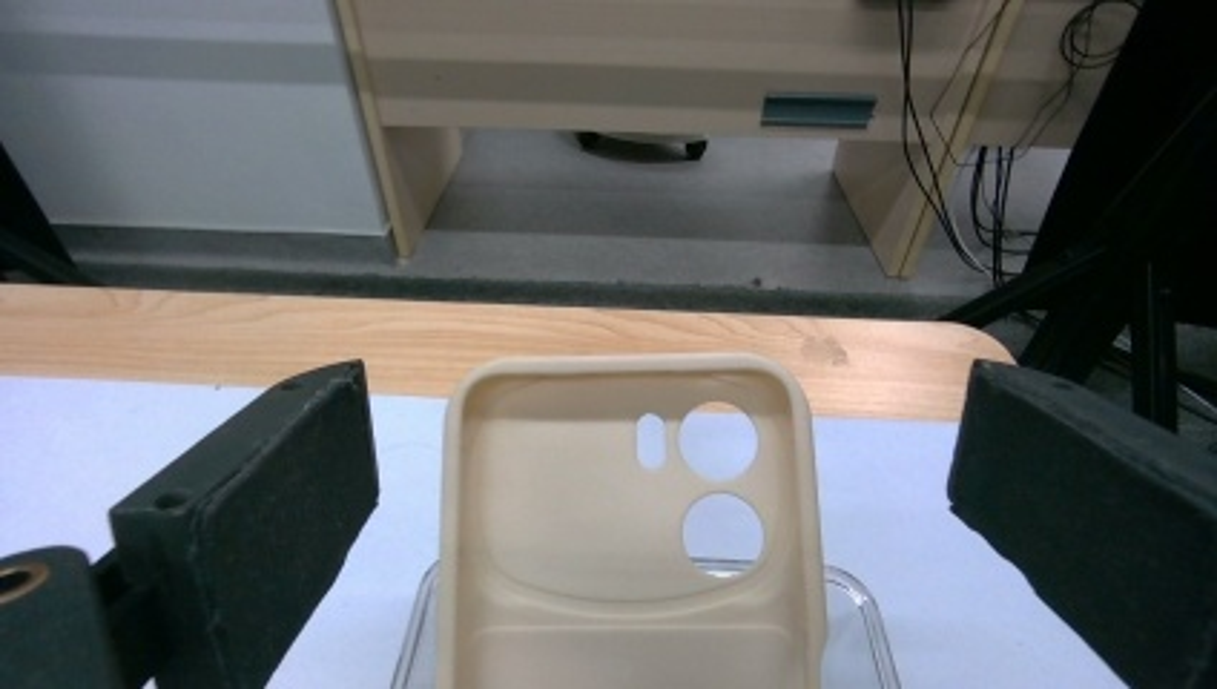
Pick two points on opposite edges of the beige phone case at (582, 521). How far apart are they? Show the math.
Physical size ≈ 8.1 cm
Endpoints: (443, 521), (819, 521)
Size in pixels = 819 - 443 = 376 px
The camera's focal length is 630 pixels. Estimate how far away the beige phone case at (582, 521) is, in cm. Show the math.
Distance from the camera = focal length * physical size / size in pixels = 630 * 8.1 / 376 = 13.6 cm
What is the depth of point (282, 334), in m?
0.344
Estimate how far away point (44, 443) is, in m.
0.259
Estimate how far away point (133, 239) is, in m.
1.488
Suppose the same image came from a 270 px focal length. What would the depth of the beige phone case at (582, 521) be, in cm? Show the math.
Distance from the camera = focal length * physical size / size in pixels = 270 * 8.1 / 376 = 5.8 cm
